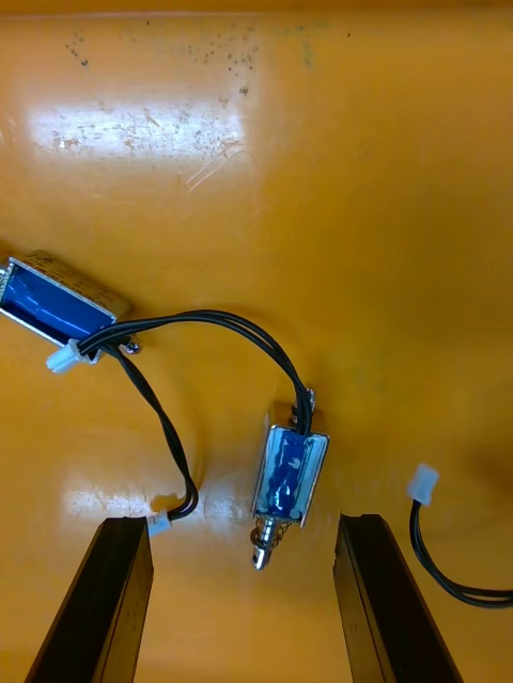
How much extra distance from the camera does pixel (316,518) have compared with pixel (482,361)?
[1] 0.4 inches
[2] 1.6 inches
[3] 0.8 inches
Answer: 3
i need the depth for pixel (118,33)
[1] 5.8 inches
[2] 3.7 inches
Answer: 2
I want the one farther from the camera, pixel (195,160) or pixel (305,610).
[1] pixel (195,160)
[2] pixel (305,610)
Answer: 2
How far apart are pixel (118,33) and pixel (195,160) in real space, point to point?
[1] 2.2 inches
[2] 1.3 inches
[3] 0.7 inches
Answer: 2
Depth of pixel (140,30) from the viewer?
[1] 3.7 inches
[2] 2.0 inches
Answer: 1
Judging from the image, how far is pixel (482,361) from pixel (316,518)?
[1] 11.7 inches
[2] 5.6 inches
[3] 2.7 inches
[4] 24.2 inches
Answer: 3
